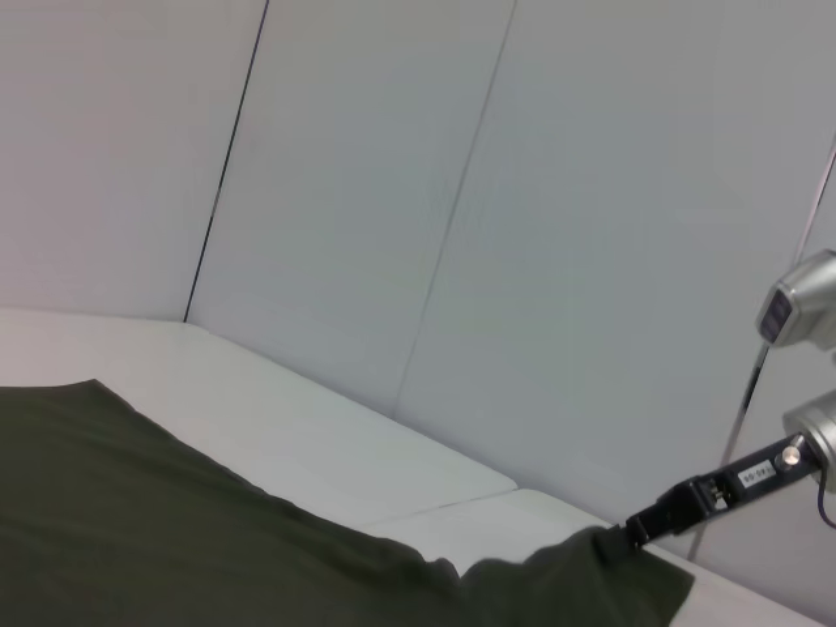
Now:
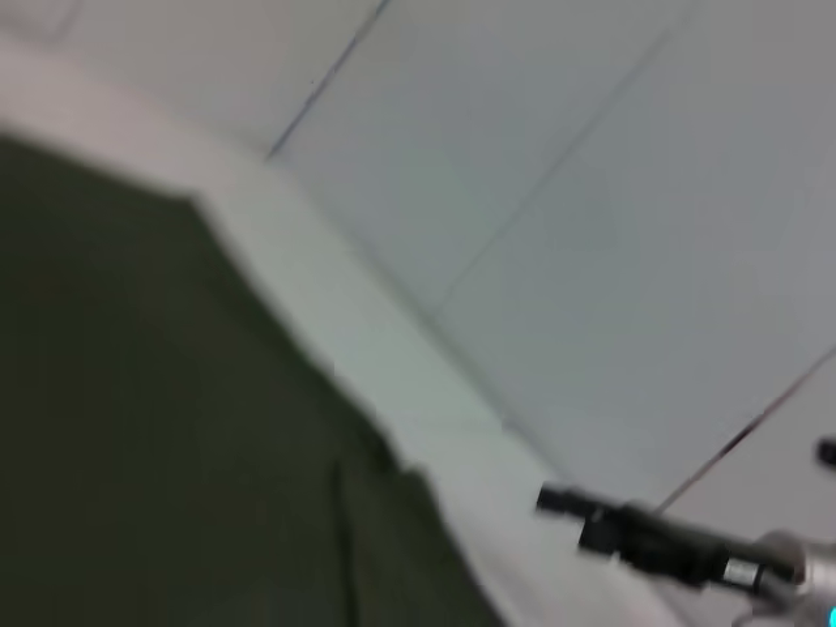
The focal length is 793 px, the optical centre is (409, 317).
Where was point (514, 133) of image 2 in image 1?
[409, 176]
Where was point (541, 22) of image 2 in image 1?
[389, 64]
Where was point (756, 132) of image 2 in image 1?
[636, 67]
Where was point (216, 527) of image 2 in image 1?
out of view
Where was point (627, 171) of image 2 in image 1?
[531, 161]
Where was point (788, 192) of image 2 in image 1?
[693, 108]
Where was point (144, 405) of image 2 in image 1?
[68, 599]
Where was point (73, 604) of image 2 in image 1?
out of view
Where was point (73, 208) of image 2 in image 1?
out of view
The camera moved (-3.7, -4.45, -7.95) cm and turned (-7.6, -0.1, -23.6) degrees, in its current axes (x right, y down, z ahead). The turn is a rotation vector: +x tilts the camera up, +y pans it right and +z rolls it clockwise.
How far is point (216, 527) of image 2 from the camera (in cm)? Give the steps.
In image 1: out of view, so can't triangulate
Depth by eye: about 43.2 cm
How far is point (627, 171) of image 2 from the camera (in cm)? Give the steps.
In image 1: (531, 161)
Lens distortion: small
With the camera's turn undone = (531, 161) rotated by (7.6, 0.1, 23.6) degrees = (612, 116)
Shift in y = 116 - 171 = -55 px
Pixels from centre = 116 - 317 = -201 px
Depth = (focal length * move down - pixels from centre * move ahead) / shift = (793 * (-4.45) - (-201) * (-7.95)) / (-55) = (-3528.85 - 1597.95) / (-55) = -5126.8 / (-55) = 93.2 cm
